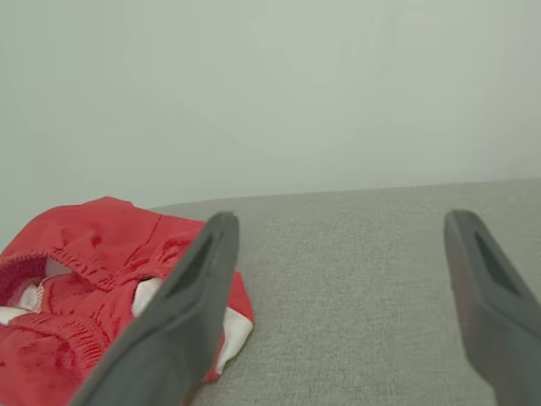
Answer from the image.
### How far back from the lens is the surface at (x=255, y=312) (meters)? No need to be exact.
Close to 0.34 meters.

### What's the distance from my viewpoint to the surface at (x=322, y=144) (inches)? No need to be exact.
That's 26 inches.

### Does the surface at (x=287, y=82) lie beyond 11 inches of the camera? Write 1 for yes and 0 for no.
1

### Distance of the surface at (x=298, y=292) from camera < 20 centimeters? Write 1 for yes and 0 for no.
0

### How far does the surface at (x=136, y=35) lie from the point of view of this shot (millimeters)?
Its depth is about 648 millimeters.

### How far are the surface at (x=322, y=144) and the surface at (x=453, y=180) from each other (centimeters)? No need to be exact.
Estimated: 18 centimeters.

